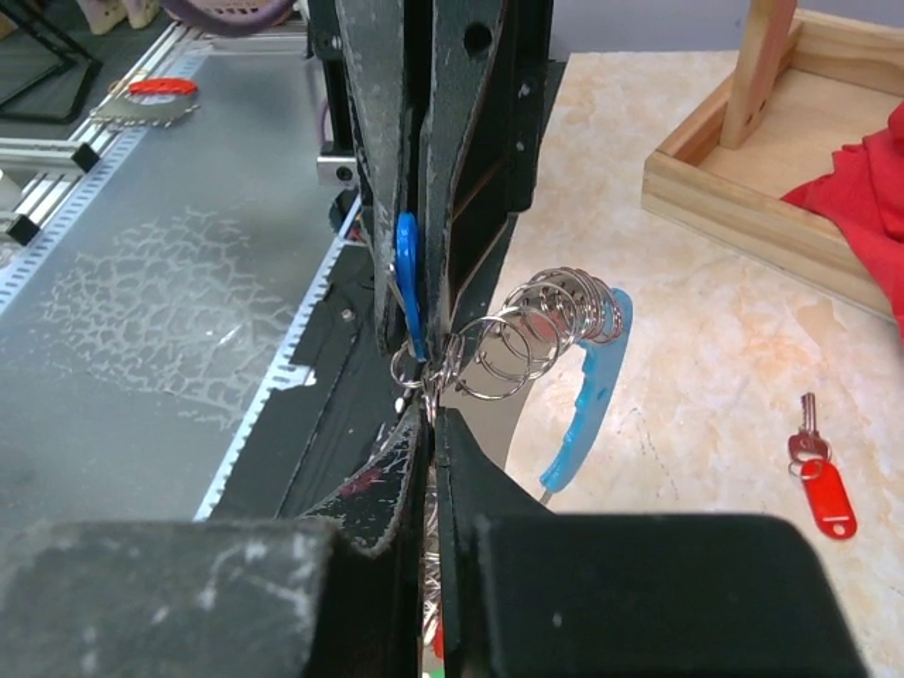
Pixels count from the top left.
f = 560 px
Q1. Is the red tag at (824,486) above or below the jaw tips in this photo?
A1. Below.

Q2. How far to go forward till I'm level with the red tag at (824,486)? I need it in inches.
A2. Roughly 2.7 inches.

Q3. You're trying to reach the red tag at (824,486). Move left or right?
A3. Right.

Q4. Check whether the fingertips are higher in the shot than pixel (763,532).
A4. Yes.

